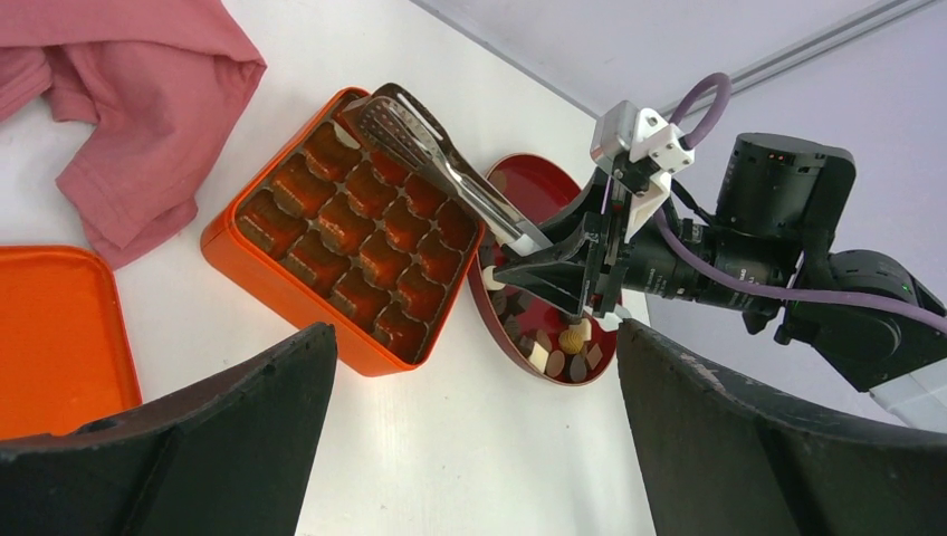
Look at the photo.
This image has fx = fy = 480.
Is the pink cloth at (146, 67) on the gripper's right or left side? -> Left, judging by the image.
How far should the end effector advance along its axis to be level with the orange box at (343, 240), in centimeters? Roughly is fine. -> 17 cm from the fingertips.
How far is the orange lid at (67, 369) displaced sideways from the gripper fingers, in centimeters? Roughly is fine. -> Maybe 23 cm to the left.
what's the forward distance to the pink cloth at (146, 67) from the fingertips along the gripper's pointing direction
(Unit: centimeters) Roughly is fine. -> Approx. 21 cm.
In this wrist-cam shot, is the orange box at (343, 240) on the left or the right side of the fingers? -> Confirmed: left.
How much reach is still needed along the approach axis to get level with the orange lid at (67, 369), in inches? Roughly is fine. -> About 2 in along the axis.
